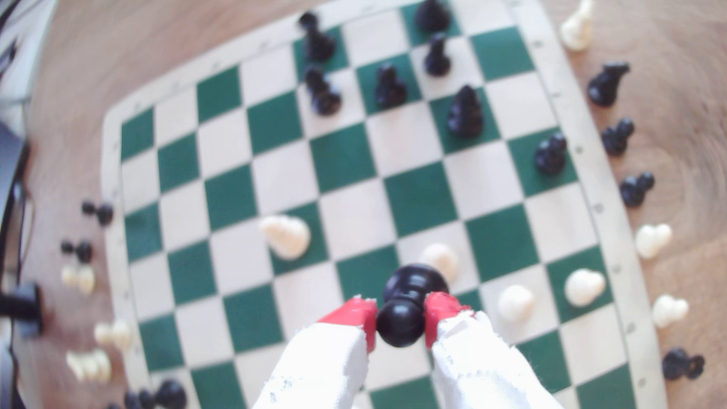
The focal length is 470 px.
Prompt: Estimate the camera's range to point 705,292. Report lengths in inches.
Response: Roughly 8.8 inches from the viewpoint.

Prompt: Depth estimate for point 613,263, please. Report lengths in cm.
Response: Looks like 23.8 centimeters.

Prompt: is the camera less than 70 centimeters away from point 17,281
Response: yes

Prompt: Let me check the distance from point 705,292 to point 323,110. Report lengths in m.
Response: It's about 0.272 meters.

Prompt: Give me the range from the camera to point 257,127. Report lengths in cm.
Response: Maybe 28.9 centimeters.

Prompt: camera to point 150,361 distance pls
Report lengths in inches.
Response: It's roughly 10.5 inches from the lens.

